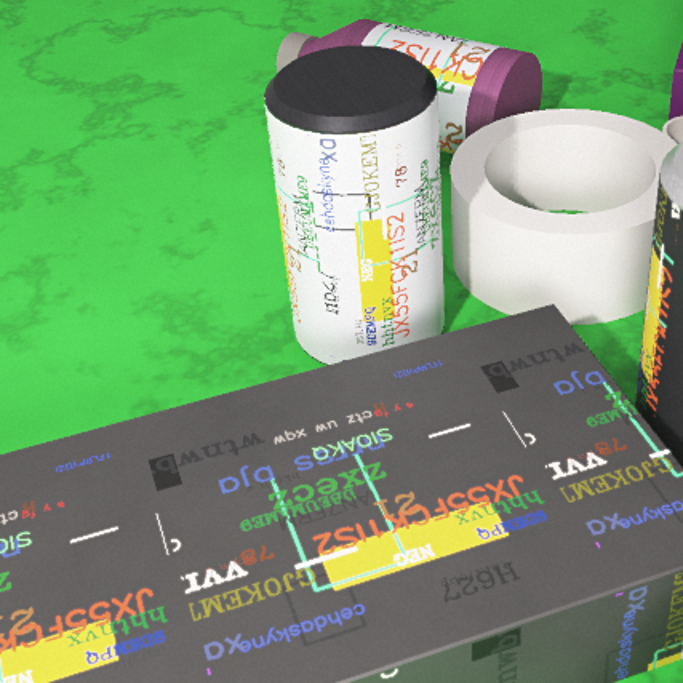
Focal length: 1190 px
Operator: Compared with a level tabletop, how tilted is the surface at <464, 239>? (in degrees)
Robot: 90 deg
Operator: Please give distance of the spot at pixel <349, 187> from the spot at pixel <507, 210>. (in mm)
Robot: 93 mm
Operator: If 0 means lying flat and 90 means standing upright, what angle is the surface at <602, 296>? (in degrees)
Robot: 90 deg
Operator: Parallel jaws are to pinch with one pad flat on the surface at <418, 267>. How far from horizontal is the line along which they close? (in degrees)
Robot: 0 deg
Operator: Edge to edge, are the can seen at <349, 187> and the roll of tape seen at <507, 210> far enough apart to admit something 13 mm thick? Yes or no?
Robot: yes
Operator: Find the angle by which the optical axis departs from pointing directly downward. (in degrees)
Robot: 51 deg
